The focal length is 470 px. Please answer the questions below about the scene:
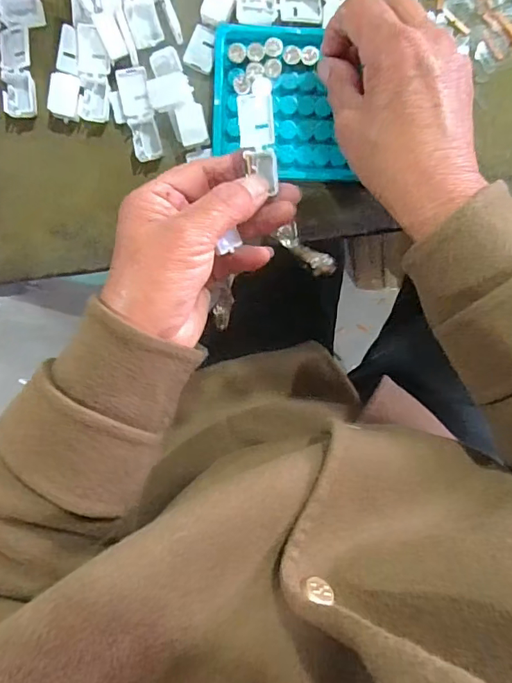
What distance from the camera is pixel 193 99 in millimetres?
300

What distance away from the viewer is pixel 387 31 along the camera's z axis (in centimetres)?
23.3

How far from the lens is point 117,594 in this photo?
17.8 cm

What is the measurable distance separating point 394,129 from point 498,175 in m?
0.13

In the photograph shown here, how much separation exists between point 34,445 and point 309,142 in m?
0.25

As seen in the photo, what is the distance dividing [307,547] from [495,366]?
5.60 inches

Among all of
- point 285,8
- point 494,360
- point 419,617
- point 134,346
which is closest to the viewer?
point 419,617

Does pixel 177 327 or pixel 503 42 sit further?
pixel 503 42

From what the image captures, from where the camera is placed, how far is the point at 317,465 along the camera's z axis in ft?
0.79

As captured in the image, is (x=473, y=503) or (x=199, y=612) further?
(x=473, y=503)

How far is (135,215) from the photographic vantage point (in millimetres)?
252

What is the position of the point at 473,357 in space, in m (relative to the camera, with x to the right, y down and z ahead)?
(0.126, 0.009, 0.273)

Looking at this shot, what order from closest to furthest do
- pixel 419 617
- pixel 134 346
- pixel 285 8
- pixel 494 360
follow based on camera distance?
pixel 419 617 → pixel 134 346 → pixel 494 360 → pixel 285 8

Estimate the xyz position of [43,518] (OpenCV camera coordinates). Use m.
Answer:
(-0.112, 0.094, 0.249)

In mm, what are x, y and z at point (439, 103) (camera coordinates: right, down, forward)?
(93, -120, 237)

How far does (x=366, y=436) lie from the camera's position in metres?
0.26

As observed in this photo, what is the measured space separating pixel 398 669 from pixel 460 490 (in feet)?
0.50

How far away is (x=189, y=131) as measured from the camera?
11.93 inches

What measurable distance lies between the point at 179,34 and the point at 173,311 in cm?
18.9

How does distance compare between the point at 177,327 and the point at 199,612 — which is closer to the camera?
the point at 199,612

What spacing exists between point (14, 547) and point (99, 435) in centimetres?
7.9

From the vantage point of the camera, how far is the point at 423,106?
23.8 centimetres

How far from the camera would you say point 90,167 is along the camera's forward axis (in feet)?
1.04
